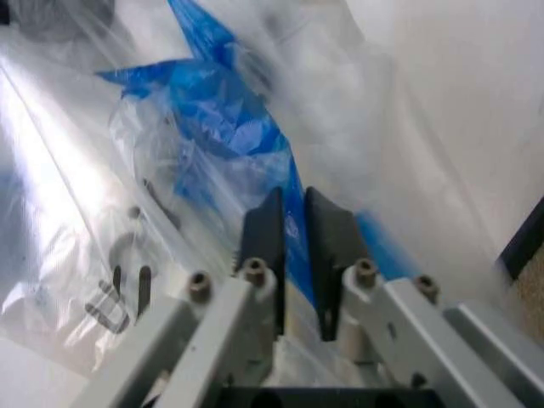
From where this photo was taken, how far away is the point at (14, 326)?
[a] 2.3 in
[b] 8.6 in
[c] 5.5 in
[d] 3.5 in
b
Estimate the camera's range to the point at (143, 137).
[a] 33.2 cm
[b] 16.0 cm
b
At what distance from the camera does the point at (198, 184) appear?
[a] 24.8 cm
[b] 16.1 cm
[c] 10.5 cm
b
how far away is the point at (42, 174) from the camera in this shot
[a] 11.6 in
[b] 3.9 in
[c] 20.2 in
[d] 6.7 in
d
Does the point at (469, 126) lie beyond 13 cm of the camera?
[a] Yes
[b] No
a
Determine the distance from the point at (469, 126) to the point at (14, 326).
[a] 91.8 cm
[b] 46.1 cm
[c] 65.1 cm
b
